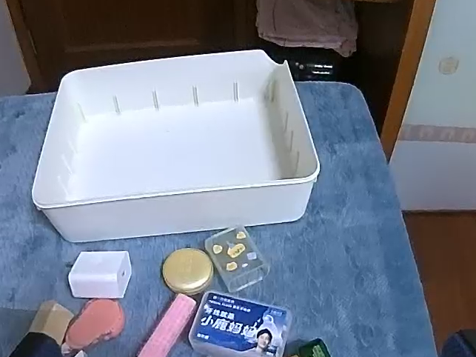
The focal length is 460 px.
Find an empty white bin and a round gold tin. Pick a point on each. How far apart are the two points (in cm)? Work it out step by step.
Empty white bin: at (173, 155), depth ≈ 59.8 cm
Round gold tin: at (189, 269), depth ≈ 47.5 cm
Difference in the image plane ≈ 13.9 cm
Depth difference = 59.8 − 47.5 = 12.3 cm
Total distance = √(difference in the image plane² + depth difference²) = √(13.9² + 12.3²) = 18.6 cm
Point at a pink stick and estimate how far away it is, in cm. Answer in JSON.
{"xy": [166, 336], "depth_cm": 42.1}
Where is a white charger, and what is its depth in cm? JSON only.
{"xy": [101, 273], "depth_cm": 44.2}
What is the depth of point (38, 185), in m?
0.47
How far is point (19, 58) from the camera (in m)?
1.53
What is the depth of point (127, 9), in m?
1.47
